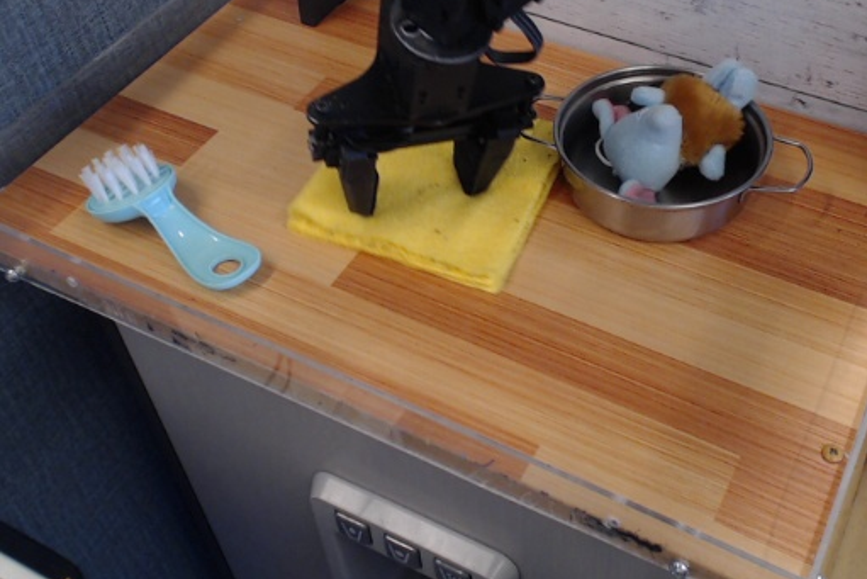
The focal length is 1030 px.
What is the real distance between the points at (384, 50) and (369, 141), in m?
0.040
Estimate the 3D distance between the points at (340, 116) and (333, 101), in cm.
0.9
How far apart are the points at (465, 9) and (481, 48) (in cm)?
2.2
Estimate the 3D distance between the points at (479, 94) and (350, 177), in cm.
6.6
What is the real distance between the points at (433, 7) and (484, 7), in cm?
2.1
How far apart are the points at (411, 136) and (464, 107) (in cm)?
2.9
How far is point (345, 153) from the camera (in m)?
0.430
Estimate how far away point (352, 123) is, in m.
0.423
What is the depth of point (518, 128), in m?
0.459
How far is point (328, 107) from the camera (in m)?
0.422
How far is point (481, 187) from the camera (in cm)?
48.6
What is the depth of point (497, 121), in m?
0.456
